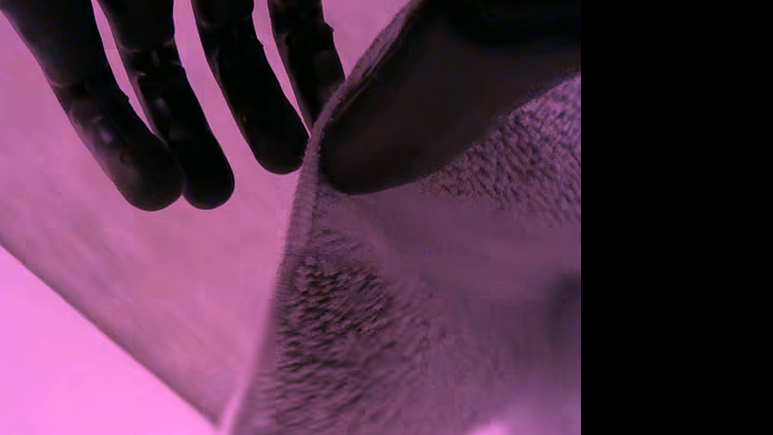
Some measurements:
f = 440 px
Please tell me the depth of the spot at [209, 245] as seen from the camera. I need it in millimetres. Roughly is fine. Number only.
700
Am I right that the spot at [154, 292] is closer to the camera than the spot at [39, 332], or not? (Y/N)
N
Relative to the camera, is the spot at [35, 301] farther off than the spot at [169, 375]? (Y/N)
N
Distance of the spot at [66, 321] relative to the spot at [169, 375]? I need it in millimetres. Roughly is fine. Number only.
187
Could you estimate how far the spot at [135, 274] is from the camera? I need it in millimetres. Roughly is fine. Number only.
692
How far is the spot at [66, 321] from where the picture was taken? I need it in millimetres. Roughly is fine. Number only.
635
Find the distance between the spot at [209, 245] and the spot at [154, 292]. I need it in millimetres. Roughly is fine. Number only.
116
